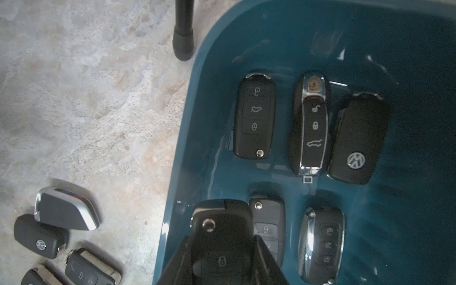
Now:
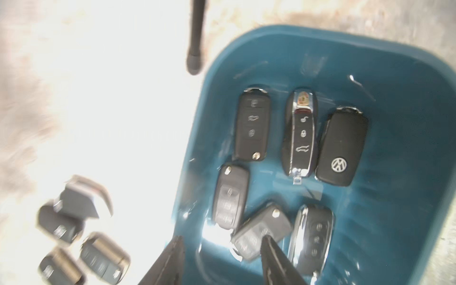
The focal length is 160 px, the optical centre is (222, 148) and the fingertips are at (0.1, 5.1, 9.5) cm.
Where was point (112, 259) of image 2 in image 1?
[103, 270]
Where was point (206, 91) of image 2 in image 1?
[197, 76]
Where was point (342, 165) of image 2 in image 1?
[359, 161]
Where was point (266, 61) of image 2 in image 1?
[269, 40]
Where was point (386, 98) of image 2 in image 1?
[412, 80]
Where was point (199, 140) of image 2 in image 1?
[193, 135]
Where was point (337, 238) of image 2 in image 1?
[352, 242]
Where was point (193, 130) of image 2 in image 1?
[185, 122]
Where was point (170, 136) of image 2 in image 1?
[160, 132]
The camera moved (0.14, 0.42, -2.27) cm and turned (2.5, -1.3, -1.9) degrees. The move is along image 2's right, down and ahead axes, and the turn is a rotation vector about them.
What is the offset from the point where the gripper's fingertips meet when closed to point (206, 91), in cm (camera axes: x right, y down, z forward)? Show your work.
In image 1: (197, 76)
Lens distortion: small
Without the rotation = (197, 76) rotated by (-2.5, 1.3, 1.9) degrees = (203, 84)
Parallax in y = 84 - 91 = -7 px, too small to triangulate
Estimated depth ≈ 11.8 cm
Right of the camera ≈ -1.2 cm
Down from the camera ≈ -3.9 cm
Offset = (right, down, depth) - fingertips = (-1.2, -3.9, 11.8) - (0.1, 5.1, 9.5) = (-1.3, -9.0, 2.3) cm
Between the fingers? no
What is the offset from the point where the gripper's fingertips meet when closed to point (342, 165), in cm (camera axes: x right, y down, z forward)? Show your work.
In image 1: (359, 161)
Lens distortion: small
Without the rotation = (359, 161) rotated by (-2.5, 1.3, 1.9) degrees = (366, 173)
Parallax in x = 366 - 342 = 24 px
Pixels from centre = 366 - 222 = 144 px
Depth = (focal length * move right - pixels from centre * move ahead) / parallax = (160 * 0.14 - 144 * (-2.27)) / 24 = (22.4 - (-326.88)) / 24 = 349.28 / 24 = 14.6 cm
Right of the camera = (x - centre x) * depth / focal length = (342 - 222) * 14.6 / 160 = 10.9 cm
Down from the camera = (y - centre y) * depth / focal length = (165 - 148) * 14.6 / 160 = 1.6 cm
Offset = (right, down, depth) - fingertips = (10.9, 1.6, 14.6) - (0.1, 5.1, 9.5) = (10.8, -3.5, 5.1) cm
Between the fingers? no
